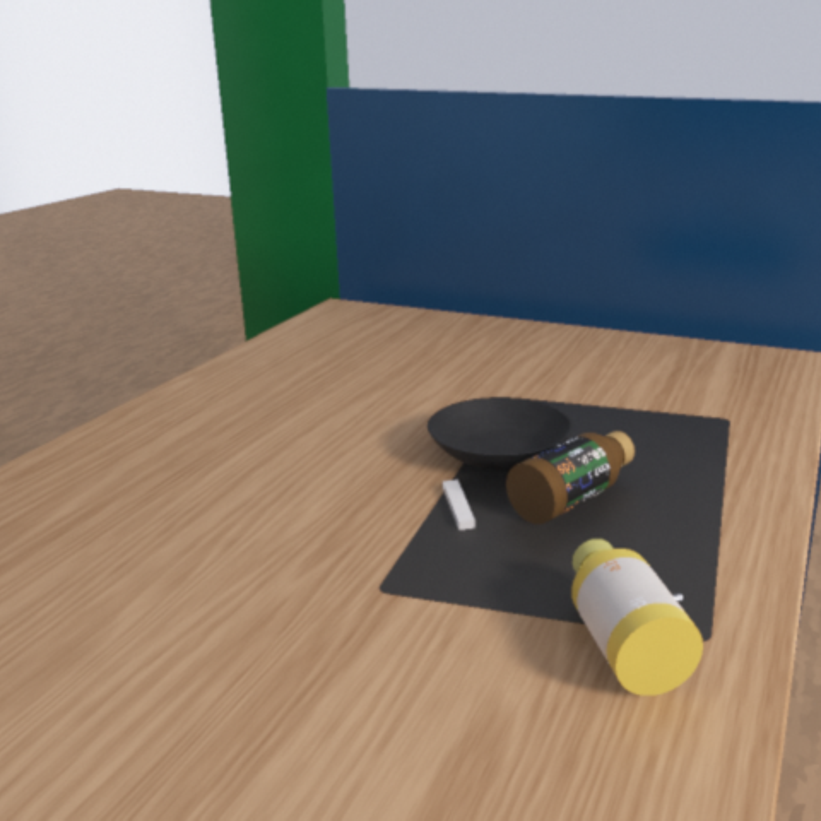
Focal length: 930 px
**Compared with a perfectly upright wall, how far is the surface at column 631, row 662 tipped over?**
0°

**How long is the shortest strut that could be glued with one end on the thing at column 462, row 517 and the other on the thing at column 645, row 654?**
118 mm

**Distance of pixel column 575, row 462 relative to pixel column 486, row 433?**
168 mm

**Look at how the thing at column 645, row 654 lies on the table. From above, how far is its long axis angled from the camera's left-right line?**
80°

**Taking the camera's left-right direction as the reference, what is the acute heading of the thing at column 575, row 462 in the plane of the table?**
42°

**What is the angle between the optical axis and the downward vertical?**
68°

